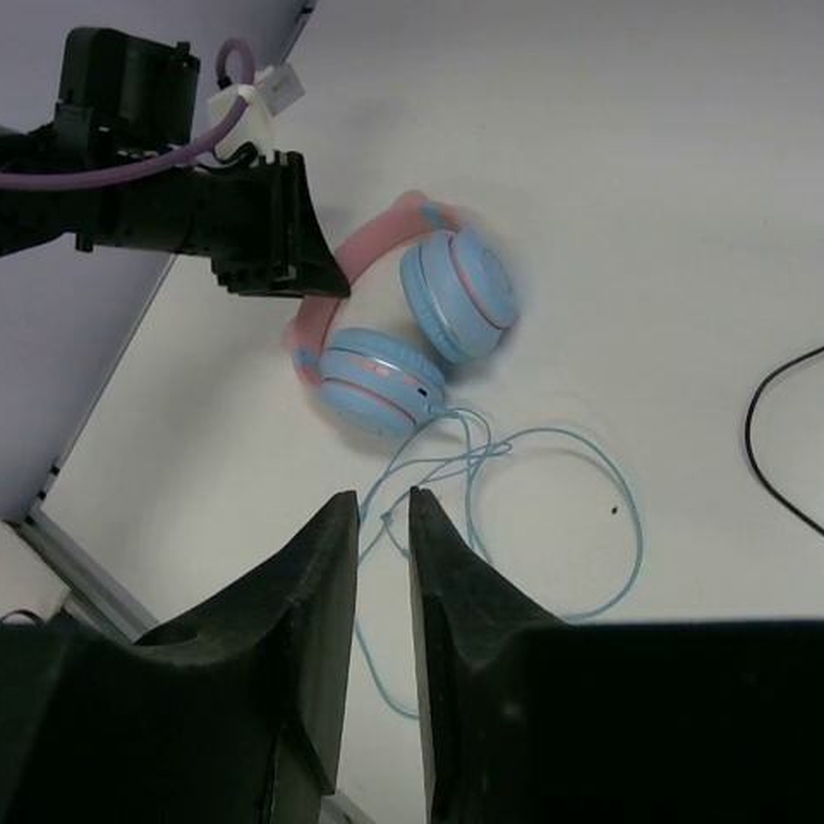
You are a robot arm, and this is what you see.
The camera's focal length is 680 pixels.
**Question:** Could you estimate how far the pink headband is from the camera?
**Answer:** 54.5 cm

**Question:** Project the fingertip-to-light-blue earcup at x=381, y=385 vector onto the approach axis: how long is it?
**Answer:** 21.5 cm

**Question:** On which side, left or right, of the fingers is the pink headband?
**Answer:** right

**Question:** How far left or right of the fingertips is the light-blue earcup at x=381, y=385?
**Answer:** left 1.0 cm

